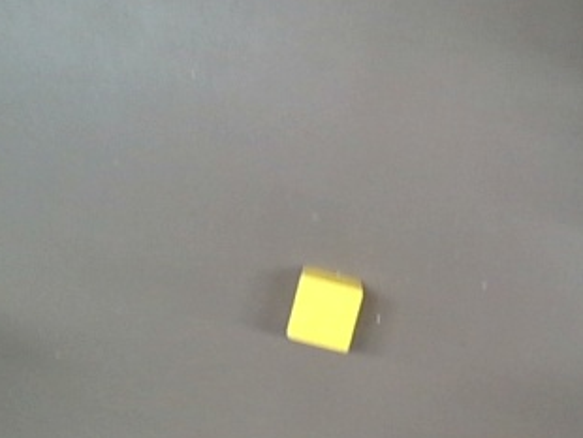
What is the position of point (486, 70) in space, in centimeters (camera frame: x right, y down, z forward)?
(15.8, -12.0, 58.1)

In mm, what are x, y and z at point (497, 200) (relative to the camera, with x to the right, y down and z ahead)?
(170, -15, 587)

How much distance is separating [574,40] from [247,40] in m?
0.263

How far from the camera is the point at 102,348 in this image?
63.3 cm

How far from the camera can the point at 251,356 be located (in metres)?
0.620

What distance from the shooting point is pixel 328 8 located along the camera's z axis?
591 millimetres

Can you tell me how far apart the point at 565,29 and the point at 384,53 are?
146mm

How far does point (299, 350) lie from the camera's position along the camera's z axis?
615mm

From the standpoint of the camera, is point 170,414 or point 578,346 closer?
point 578,346

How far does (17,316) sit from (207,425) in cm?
18.5

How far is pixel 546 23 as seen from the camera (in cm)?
57.3

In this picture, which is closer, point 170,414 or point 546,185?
point 546,185

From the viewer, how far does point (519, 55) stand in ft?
1.893

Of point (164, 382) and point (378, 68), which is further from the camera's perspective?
point (164, 382)

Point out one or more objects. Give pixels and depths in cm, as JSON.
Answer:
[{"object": "block", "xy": [328, 307], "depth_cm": 55.6}]

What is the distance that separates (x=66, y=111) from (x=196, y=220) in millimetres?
137

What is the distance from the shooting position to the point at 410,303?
1.973ft

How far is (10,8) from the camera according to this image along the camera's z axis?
618 millimetres
